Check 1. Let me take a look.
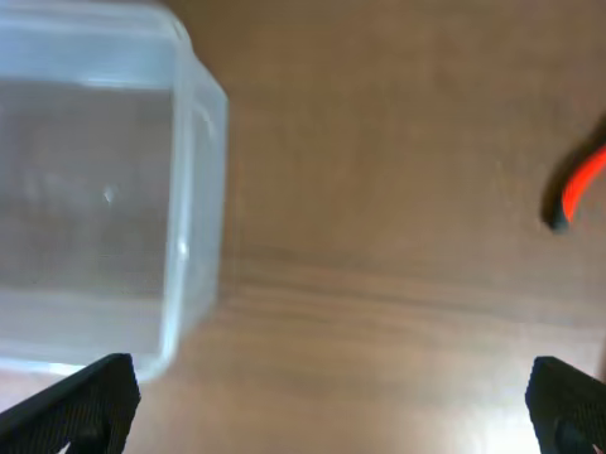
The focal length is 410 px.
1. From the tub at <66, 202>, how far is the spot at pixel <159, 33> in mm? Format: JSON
{"answer_mm": 175}
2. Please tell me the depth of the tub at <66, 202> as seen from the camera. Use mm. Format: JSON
{"answer_mm": 319}
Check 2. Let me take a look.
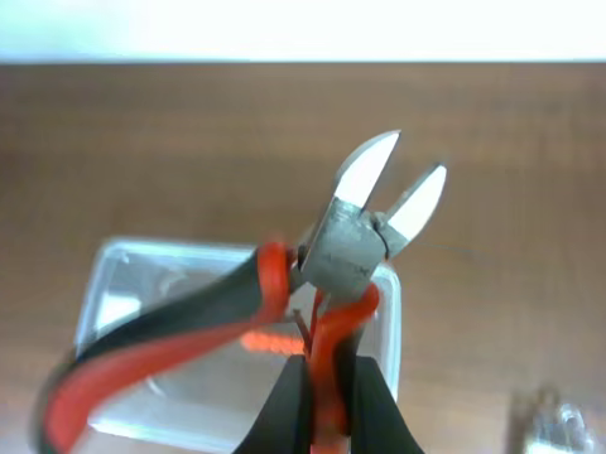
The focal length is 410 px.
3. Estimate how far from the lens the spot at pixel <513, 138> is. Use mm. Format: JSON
{"answer_mm": 493}
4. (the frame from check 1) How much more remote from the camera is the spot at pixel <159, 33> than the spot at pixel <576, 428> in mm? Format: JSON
{"answer_mm": 131}
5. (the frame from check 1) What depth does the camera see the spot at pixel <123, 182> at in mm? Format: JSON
{"answer_mm": 312}
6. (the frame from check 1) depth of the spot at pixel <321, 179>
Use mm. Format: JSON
{"answer_mm": 293}
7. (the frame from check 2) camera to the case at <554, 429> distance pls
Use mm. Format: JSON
{"answer_mm": 399}
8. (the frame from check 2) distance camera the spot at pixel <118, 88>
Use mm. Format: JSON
{"answer_mm": 625}
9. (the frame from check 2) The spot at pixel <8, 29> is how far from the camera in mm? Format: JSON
{"answer_mm": 596}
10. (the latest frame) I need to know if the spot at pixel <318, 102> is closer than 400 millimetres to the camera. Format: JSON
{"answer": false}
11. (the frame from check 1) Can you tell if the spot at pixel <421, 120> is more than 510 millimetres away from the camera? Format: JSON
{"answer": false}
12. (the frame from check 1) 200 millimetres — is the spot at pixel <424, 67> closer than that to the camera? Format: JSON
{"answer": false}
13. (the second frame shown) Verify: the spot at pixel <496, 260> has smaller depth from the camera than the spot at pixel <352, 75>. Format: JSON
{"answer": true}
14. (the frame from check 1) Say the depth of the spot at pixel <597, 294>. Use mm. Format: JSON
{"answer_mm": 272}
